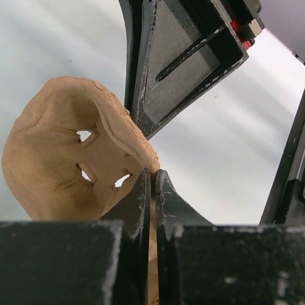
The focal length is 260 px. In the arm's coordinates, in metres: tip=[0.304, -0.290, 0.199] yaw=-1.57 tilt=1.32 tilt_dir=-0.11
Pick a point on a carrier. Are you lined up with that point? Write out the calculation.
Carrier: pixel (60, 144)
Spot straight below the gripper: (94, 221)
Error right in the picture ~ -0.051 m
Error up in the picture ~ 0.032 m
Picture right, in the arm's axes = (cos(yaw), sin(yaw)) = (cos(-1.57), sin(-1.57)) = (0.001, -1.000)
Picture up, in the arm's axes = (-sin(yaw), cos(yaw)) = (1.000, 0.001)
Move = error right * picture right + error up * picture up = -0.051 * (0.001, -1.000) + 0.032 * (1.000, 0.001) = (0.032, 0.051) m
Goal = tip + move = (0.304, -0.290) + (0.032, 0.051) = (0.336, -0.239) m
Distance to move = sqrt(0.032**2 + 0.051**2) = 0.060 m
Lined up (within 0.02 m)? 0.060 >= 0.02, so no
